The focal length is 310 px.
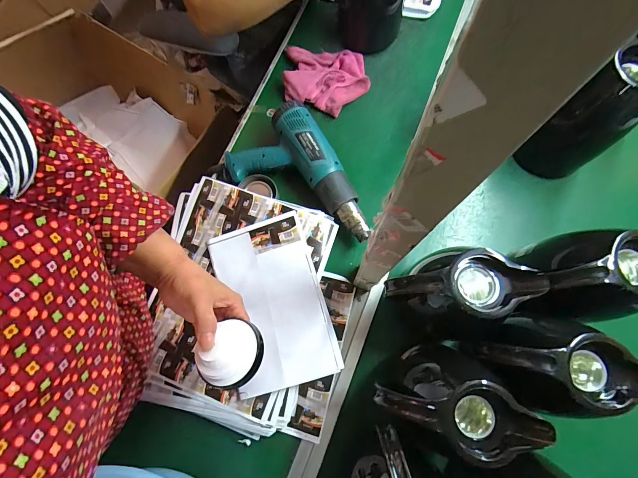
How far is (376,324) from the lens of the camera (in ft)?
1.74

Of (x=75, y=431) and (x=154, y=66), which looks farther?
(x=154, y=66)

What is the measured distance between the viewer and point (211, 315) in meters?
0.34

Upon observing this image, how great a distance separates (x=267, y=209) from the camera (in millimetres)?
528

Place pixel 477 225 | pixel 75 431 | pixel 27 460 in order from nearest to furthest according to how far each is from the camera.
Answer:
pixel 27 460, pixel 75 431, pixel 477 225

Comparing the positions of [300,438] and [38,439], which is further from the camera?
[300,438]

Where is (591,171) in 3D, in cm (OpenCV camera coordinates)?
(51.4, -12.7, 59.1)

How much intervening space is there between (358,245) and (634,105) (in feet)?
1.40

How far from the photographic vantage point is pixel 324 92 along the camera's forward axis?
0.62 m

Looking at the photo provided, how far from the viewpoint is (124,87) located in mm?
1211

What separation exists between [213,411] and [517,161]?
676 millimetres

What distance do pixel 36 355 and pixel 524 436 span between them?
0.43m

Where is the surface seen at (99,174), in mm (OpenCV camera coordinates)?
(-241, -70, 346)

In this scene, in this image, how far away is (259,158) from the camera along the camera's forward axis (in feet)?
1.88

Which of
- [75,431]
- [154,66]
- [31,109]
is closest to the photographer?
[75,431]

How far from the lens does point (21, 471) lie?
19.4 centimetres

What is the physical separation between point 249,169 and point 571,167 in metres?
0.57

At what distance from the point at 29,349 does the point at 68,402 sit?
61 millimetres

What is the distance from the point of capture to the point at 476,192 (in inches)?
23.11

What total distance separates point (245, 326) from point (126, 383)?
198mm

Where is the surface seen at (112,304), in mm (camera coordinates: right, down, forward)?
(-193, 61, 294)

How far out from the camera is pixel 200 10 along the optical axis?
0.65 m

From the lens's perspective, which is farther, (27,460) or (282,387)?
(282,387)
